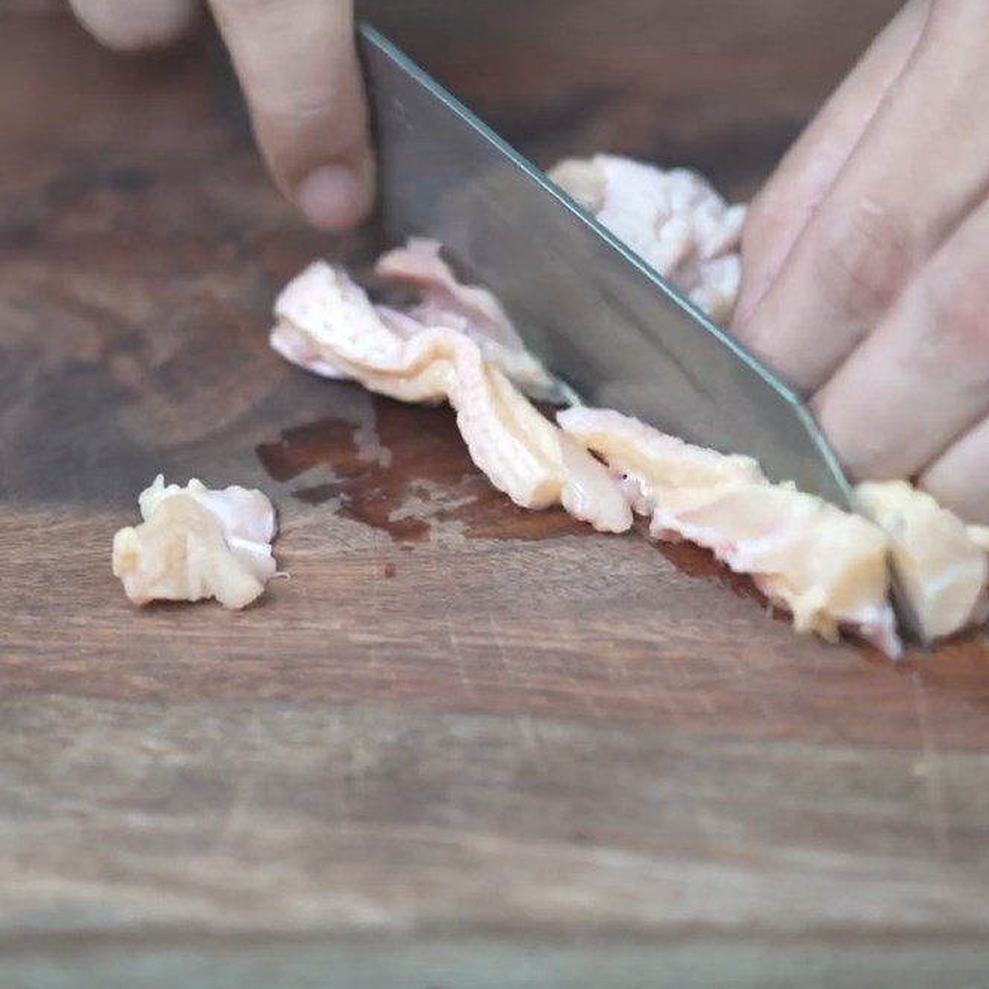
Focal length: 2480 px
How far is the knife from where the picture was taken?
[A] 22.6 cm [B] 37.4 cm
[B]

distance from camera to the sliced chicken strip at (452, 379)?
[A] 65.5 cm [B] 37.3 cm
[B]

